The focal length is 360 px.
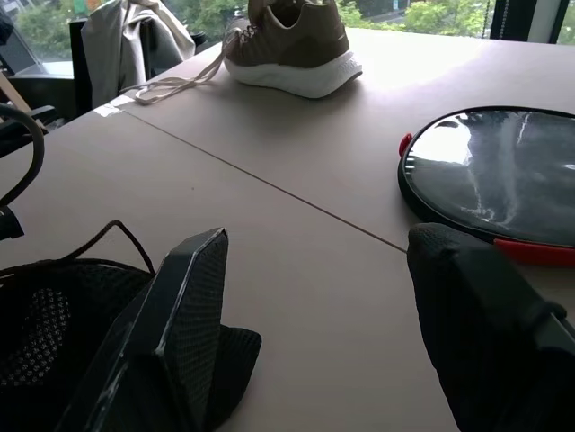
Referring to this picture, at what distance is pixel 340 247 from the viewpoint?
275mm

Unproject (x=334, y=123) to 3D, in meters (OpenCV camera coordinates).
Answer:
(0.057, -0.106, 0.407)

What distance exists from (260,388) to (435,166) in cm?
21.4

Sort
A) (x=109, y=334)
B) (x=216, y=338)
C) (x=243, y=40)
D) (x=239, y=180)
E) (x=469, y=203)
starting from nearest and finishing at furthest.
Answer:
(x=109, y=334), (x=216, y=338), (x=469, y=203), (x=239, y=180), (x=243, y=40)

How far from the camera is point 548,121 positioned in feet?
1.00

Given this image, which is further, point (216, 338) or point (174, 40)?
point (174, 40)

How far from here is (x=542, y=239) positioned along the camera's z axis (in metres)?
0.23

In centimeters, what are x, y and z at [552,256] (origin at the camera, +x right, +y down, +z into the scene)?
(16.2, 2.4, 21.5)

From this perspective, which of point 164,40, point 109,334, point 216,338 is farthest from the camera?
point 164,40

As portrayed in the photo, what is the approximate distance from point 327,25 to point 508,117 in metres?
0.22

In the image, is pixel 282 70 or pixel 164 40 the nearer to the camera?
pixel 282 70

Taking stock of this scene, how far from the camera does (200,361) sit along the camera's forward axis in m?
0.07

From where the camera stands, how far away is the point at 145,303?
0.06 meters

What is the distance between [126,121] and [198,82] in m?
0.13

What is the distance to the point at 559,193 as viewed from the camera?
9.83 inches

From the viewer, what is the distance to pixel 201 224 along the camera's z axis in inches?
12.89

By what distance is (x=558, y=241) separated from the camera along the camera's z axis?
22.1 centimetres

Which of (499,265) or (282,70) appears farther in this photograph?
(282,70)

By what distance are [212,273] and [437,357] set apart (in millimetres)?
55

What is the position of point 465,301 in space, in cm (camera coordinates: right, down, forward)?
(3.3, 1.6, 6.5)

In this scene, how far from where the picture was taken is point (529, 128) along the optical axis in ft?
1.00

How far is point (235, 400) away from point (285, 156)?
25.0cm

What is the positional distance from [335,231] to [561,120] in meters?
0.22
